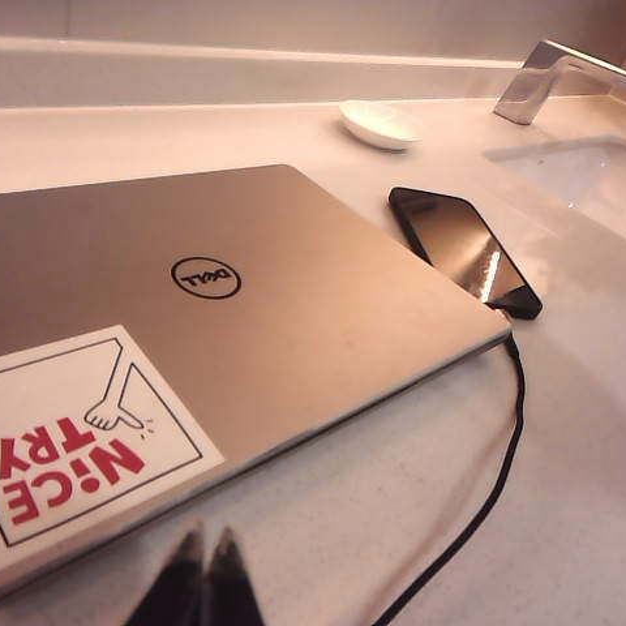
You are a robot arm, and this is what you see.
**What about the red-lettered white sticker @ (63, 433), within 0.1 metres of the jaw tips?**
no

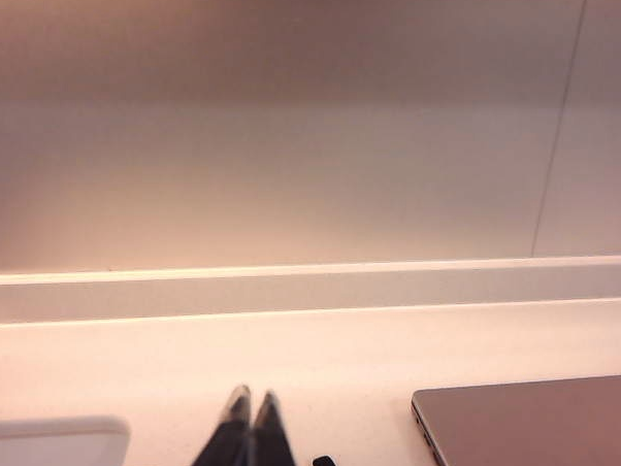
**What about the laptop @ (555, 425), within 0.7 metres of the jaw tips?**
yes

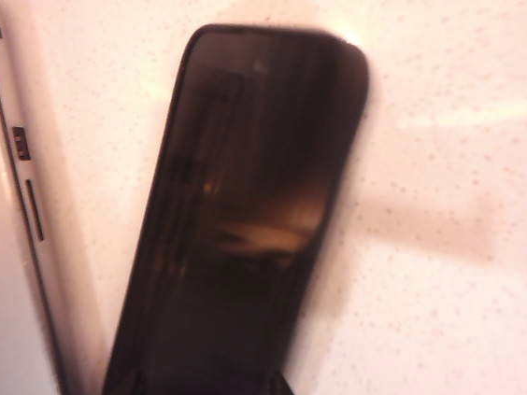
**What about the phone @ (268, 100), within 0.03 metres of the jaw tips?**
no

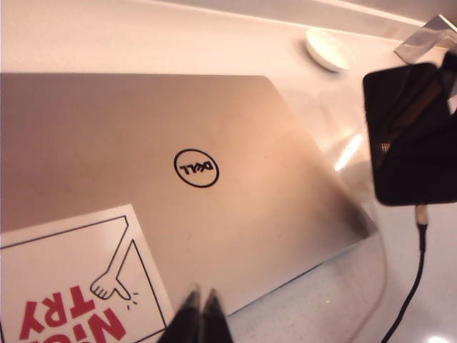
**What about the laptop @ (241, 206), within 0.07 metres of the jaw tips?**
no

